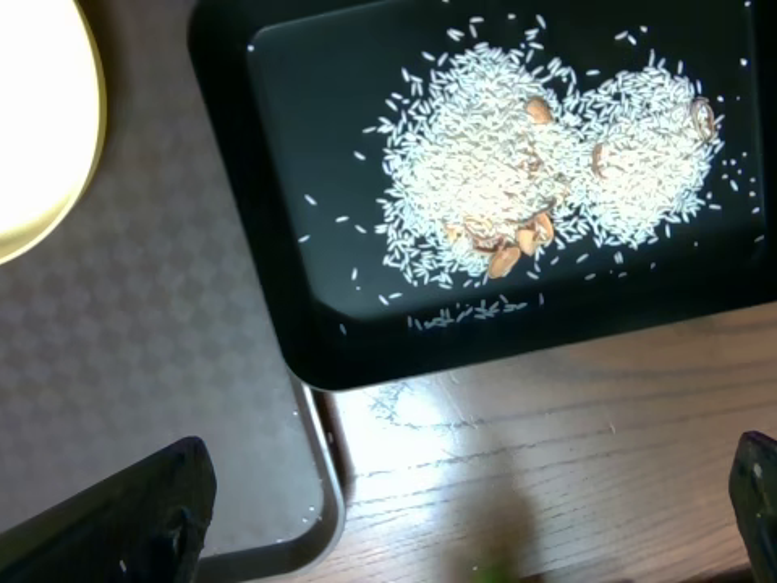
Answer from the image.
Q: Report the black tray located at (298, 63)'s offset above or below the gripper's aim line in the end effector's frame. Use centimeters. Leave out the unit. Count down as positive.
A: -6.5
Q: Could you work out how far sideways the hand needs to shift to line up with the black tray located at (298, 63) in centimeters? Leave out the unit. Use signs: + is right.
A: -8.1
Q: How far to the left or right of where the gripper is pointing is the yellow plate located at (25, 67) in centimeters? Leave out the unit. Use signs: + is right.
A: -21.1
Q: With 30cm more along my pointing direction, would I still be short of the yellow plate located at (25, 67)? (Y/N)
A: N
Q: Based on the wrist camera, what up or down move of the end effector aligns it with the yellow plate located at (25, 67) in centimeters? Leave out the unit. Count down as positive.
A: -6.4
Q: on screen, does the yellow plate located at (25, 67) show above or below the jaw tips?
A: above
